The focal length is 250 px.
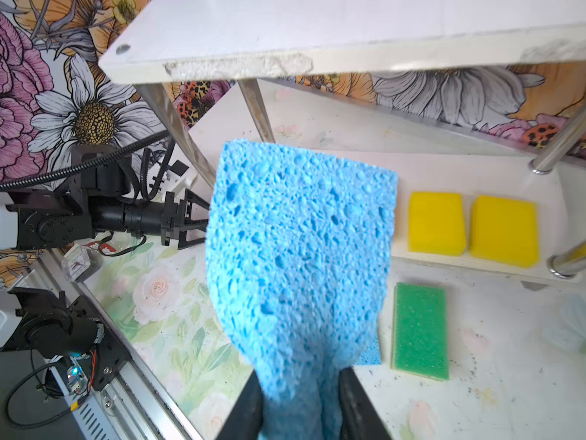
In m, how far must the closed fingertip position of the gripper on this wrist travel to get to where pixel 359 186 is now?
0.073

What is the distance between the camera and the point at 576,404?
0.286 m

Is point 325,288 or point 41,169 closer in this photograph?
point 325,288

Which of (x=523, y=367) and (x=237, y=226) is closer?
(x=237, y=226)

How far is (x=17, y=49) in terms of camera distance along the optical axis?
50.4 centimetres

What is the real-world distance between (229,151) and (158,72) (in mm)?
152

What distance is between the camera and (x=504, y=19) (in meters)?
0.128

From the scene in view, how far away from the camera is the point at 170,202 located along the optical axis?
0.420 m

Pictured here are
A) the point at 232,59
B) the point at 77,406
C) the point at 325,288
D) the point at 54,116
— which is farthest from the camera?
the point at 54,116

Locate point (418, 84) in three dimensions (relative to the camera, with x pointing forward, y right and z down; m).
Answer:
(0.548, 0.279, -0.279)

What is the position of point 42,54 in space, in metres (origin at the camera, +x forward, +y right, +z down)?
(0.530, -0.498, -0.308)

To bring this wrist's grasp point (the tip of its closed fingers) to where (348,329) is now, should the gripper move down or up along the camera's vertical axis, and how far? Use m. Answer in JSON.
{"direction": "up", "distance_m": 0.020}

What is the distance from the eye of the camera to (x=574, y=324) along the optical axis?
325mm

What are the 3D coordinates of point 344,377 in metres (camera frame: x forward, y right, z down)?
(0.078, 0.017, 0.048)

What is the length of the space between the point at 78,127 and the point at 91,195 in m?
0.349

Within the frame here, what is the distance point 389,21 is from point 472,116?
19.97 inches

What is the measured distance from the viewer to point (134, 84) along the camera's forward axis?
226 millimetres

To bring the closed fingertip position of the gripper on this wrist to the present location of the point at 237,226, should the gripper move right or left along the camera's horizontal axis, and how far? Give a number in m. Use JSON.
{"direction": "left", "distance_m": 0.022}

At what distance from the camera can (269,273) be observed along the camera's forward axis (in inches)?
3.25

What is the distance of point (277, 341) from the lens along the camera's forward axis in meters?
0.073

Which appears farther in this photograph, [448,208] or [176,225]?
[176,225]

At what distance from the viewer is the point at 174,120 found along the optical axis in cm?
26.7

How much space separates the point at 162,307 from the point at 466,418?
53.0 cm

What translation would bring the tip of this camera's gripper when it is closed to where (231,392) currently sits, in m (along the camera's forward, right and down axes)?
(0.296, -0.100, 0.204)

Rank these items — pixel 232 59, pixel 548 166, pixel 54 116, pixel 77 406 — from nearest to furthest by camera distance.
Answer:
pixel 232 59 < pixel 548 166 < pixel 77 406 < pixel 54 116

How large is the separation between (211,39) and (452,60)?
0.542 ft

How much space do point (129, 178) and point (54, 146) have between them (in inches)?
14.18
